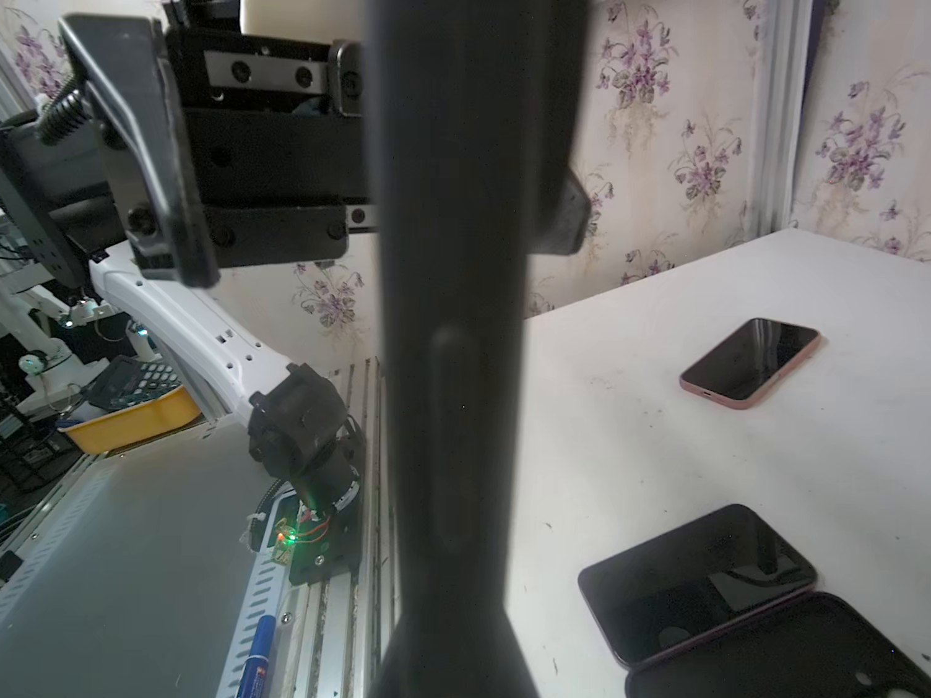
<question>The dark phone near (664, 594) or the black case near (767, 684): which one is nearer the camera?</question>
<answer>black case</answer>
